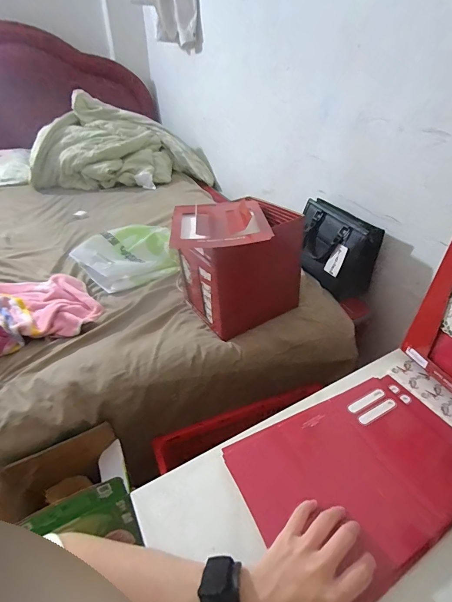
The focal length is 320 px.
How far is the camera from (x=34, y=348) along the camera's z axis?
2.439 feet

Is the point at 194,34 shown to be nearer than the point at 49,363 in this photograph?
No

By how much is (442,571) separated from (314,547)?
0.144m

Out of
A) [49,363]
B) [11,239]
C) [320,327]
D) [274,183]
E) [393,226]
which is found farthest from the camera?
[274,183]

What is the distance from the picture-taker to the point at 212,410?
755mm

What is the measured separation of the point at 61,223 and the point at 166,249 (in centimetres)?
54.6

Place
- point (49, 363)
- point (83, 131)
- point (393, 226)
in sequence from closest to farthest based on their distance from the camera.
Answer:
1. point (49, 363)
2. point (393, 226)
3. point (83, 131)

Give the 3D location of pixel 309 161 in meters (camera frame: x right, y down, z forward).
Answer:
(0.286, -0.477, 1.111)

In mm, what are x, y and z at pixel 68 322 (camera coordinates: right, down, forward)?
(-382, 52, 787)

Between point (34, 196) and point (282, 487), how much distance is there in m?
1.666

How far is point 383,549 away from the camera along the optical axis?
33.3cm

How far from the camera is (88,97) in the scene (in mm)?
1547

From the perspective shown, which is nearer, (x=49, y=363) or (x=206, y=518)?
(x=206, y=518)

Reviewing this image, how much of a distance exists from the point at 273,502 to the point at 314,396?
16.1 centimetres

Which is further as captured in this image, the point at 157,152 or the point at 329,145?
the point at 157,152

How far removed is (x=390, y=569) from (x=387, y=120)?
2.846 ft

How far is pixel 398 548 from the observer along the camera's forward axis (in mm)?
330

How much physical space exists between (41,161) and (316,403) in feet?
5.326

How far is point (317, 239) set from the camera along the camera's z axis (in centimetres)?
93.1

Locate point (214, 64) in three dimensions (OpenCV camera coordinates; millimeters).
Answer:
(-49, -1005, 1376)

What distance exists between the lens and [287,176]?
1.246 meters

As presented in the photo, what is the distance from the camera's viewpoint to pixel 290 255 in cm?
75.4

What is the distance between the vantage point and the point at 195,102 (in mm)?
1666
